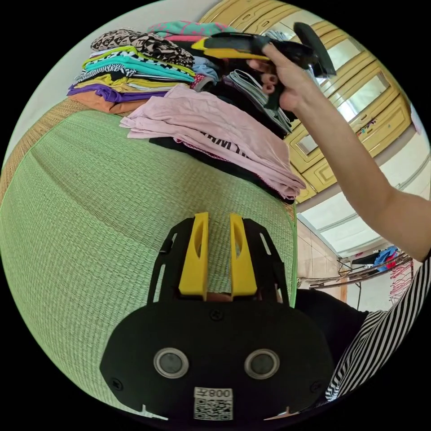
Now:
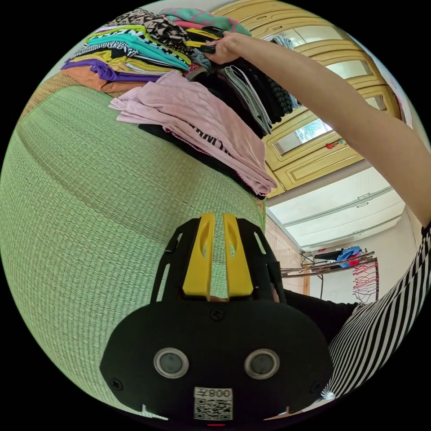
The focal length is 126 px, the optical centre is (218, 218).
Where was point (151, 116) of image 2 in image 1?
[160, 128]
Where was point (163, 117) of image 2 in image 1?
[172, 128]
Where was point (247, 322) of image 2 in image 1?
on the gripper
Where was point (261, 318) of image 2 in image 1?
on the gripper
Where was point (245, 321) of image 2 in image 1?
on the gripper
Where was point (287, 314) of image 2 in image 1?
on the gripper
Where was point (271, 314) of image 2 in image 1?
on the gripper
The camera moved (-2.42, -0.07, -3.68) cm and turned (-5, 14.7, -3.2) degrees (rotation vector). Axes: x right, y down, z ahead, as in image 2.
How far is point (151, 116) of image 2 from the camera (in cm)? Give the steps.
In image 1: (160, 128)
Lens distortion: too large to triangulate
Depth by eye ≈ 22.3 cm
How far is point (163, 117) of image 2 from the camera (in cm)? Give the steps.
In image 1: (172, 128)
Lens distortion: too large to triangulate
Depth by eye ≈ 23.7 cm
